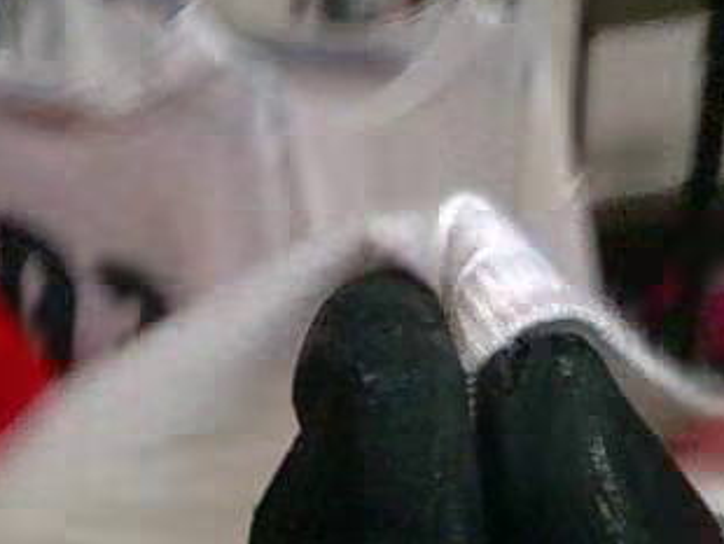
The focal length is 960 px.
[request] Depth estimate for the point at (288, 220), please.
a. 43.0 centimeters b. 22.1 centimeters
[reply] a
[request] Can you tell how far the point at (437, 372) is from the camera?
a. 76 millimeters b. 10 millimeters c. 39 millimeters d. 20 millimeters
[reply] a
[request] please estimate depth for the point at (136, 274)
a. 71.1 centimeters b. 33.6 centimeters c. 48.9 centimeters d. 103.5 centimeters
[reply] c
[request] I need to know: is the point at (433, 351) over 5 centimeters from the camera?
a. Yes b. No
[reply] a
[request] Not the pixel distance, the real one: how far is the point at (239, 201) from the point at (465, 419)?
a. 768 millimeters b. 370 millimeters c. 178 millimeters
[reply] b
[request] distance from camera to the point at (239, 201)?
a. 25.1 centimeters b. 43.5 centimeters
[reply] b
